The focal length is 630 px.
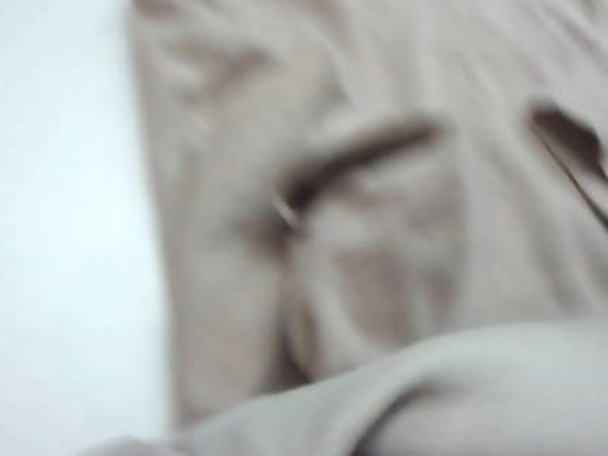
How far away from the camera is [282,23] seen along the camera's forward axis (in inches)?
13.13

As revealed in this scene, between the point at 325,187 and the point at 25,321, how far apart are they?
0.448 feet

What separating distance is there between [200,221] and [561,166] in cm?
18.9

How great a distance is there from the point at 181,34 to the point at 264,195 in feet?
0.32

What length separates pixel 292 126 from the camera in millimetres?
304

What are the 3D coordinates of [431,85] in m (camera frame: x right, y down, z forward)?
(0.067, -0.075, 0.327)

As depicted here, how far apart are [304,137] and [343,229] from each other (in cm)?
5.0

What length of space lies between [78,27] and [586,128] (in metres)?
0.26

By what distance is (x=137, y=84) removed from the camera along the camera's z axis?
30.9cm

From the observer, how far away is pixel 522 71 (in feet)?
1.13

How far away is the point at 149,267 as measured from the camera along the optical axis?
276 millimetres

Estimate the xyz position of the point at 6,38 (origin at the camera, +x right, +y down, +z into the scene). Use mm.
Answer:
(-137, -88, 309)

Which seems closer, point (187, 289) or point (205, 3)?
point (187, 289)

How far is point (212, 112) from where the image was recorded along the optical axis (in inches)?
12.12

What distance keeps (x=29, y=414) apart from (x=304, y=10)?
0.754 feet

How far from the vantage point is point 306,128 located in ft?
1.00

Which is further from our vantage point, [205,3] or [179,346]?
[205,3]

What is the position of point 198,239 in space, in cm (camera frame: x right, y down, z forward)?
(-4.5, 0.5, 27.8)

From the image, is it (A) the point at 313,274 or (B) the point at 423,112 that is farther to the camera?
(B) the point at 423,112

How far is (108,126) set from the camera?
0.983 feet

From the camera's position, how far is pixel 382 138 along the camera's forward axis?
0.31 meters

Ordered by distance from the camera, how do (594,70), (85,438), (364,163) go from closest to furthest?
1. (85,438)
2. (364,163)
3. (594,70)

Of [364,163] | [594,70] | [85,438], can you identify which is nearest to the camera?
[85,438]
